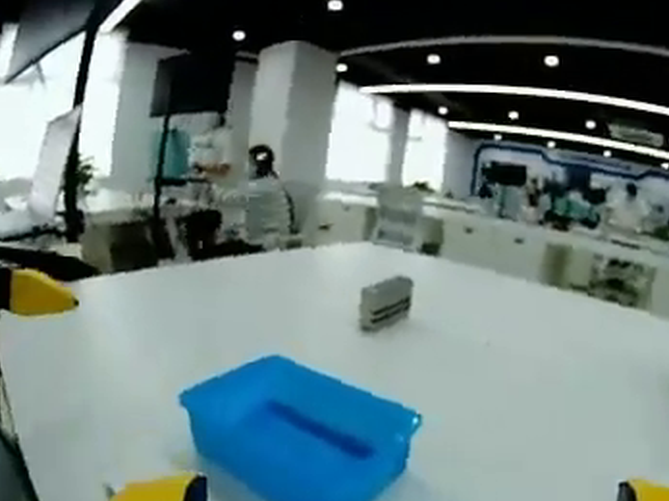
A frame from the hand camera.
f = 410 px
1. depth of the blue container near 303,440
0.33 metres
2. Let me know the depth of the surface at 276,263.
1.02 metres
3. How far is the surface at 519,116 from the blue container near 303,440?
5.74 metres
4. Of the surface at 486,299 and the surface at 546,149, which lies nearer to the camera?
the surface at 486,299
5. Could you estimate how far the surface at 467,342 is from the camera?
0.59 metres
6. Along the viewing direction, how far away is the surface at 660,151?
3.87 metres
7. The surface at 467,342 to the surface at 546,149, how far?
5.36 metres
